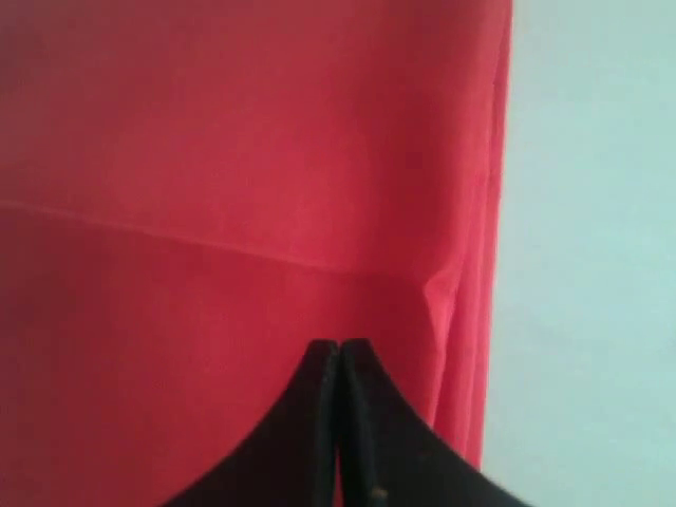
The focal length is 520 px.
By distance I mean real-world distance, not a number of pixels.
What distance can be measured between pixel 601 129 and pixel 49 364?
0.715 ft

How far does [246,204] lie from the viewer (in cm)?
19.2

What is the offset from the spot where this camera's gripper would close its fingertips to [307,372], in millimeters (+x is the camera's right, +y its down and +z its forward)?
(-7, -7, -22)

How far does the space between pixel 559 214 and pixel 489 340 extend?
51mm

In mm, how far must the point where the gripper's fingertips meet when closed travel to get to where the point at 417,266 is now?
71

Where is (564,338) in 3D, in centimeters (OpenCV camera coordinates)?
(7.7, 3.6, 17.8)

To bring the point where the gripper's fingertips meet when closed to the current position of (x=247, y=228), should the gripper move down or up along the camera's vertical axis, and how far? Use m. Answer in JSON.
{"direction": "up", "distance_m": 0.035}

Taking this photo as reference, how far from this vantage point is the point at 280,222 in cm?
19.0

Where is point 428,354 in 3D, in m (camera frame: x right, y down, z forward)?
(0.032, 0.042, 0.179)

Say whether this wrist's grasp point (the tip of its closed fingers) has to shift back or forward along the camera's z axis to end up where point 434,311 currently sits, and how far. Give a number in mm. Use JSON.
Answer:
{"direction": "forward", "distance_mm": 60}

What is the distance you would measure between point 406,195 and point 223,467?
13.0 cm

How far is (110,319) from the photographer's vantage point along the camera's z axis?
0.193 m

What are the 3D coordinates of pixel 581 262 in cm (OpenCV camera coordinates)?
(8.5, 1.0, 18.2)

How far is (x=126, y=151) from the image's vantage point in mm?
197

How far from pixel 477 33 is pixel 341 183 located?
0.237ft

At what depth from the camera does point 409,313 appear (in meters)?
0.181

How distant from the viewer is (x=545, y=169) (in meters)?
0.187

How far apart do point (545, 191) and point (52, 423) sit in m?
0.196

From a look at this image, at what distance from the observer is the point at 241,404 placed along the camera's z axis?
18.5 cm

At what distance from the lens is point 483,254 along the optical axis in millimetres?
181

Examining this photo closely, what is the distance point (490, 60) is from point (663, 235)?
0.280 feet

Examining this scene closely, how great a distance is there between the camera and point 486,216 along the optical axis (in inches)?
7.19

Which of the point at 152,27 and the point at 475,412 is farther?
the point at 152,27
